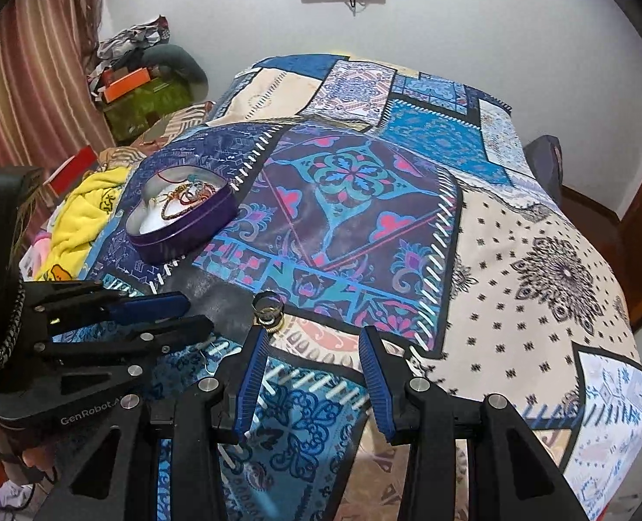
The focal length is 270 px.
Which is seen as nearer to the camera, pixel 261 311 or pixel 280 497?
pixel 280 497

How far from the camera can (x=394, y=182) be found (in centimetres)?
23.6

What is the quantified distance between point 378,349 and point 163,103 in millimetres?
1767

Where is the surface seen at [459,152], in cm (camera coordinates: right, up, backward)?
(26.1, 20.3, -42.8)

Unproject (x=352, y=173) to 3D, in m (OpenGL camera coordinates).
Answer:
(0.030, 0.082, -0.243)

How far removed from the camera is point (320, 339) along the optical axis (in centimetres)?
16.8

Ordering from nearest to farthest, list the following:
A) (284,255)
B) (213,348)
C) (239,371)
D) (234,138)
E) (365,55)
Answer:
(239,371), (213,348), (284,255), (234,138), (365,55)

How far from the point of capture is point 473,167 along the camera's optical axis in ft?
1.284

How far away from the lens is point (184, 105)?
54.52 inches

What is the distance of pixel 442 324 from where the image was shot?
177 mm

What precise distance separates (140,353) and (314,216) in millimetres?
169

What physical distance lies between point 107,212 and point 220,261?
1.337ft

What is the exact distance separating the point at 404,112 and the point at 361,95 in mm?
113

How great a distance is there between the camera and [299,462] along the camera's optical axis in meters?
0.112

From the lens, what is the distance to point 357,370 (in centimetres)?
15.1

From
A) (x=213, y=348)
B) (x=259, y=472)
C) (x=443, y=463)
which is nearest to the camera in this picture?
(x=443, y=463)

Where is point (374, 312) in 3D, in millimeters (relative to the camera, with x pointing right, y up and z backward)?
(38, -36, -183)

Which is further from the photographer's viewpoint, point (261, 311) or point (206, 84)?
point (206, 84)

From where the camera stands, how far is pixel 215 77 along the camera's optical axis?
1.317 metres

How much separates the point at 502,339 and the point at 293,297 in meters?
0.149

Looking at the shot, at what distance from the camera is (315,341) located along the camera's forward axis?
16.6 cm

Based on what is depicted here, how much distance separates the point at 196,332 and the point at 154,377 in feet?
0.153

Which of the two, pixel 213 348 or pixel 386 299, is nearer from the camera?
pixel 213 348
